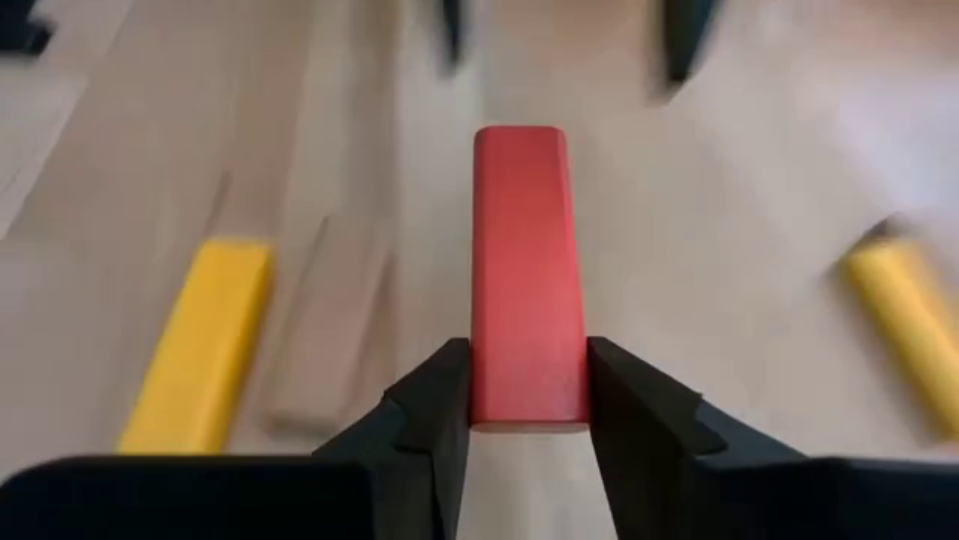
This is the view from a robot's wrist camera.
Prompt: Viewed from the camera, which direction does the yellow block located at [177, 425] move if it trades places with the small red rectangular block located at [531, 384]: left or right? Format: JSON
Response: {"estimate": "right"}

Prompt: If a scanner moves across this frame right to left, which of the small red rectangular block located at [531, 384] or the yellow block located at [177, 425] gets scanned earlier? Format: JSON
Response: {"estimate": "the small red rectangular block"}

